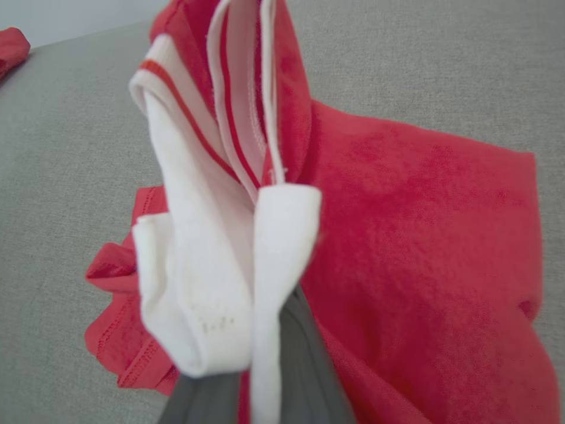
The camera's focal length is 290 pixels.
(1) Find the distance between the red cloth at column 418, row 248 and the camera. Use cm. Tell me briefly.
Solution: 15.0 centimeters.
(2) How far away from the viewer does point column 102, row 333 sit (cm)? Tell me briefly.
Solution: Looks like 16.9 centimeters.
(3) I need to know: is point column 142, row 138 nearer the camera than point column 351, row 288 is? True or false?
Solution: false
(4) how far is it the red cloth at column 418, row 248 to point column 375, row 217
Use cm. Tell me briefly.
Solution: Looks like 2.6 centimeters.
